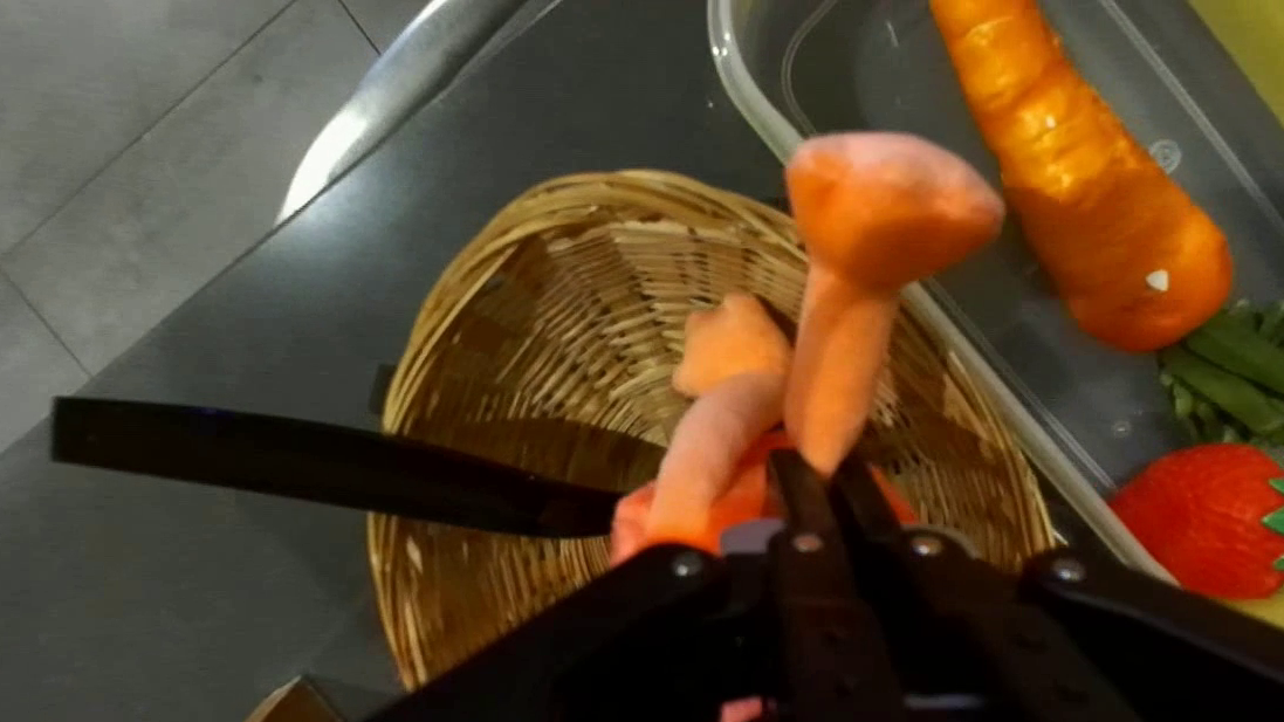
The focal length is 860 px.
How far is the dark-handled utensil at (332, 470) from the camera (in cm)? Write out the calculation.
Physical span ≈ 1.9 cm
Edges: (327, 504), (340, 427)
Span in pixels = √((340 - 327)² + (504 - 427)²) = 78 px
Depth = focal length · physical span / span in pixels = 860 · 1.9 / 78 = 20.9 cm
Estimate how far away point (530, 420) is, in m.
0.253
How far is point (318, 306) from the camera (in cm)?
27.1
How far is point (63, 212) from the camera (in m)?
1.051
